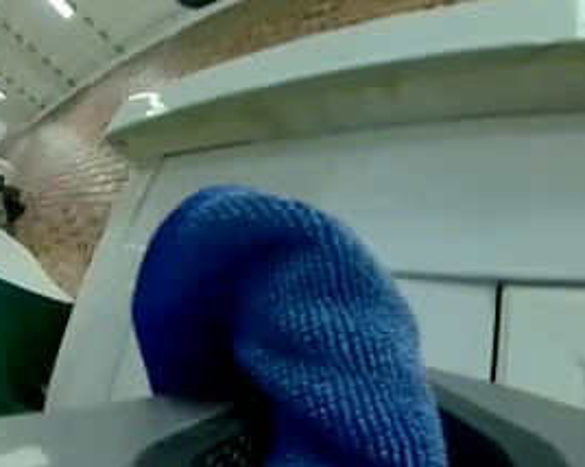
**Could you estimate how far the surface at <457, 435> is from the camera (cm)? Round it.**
7 centimetres.

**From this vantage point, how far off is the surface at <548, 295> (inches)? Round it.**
4 inches.

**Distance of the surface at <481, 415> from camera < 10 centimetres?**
Yes.

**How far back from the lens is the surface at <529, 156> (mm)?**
131 millimetres.

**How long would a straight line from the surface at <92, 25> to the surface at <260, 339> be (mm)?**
4417 millimetres.

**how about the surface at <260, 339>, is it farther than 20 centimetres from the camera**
No.

